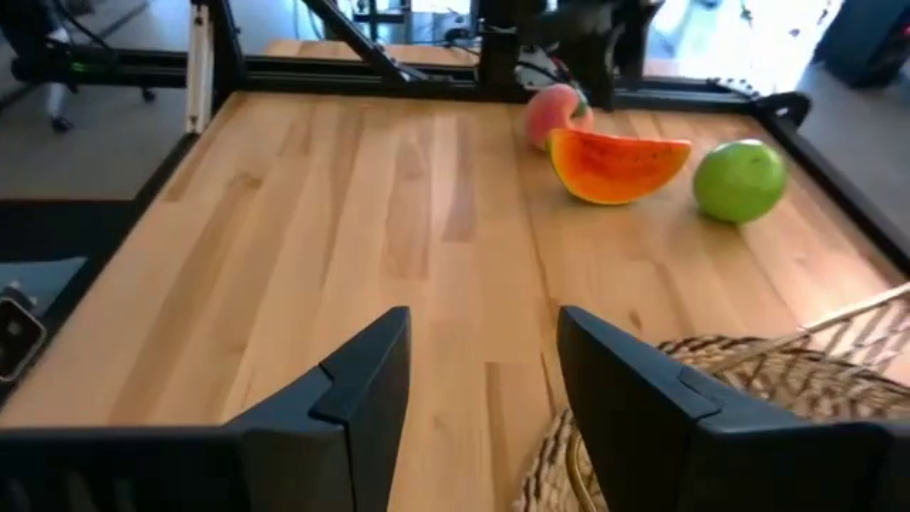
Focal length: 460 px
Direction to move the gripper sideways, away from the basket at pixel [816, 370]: left.
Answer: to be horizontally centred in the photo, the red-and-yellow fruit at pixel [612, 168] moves left.
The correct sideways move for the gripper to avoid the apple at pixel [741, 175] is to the left.
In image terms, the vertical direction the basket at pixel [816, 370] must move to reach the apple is up.
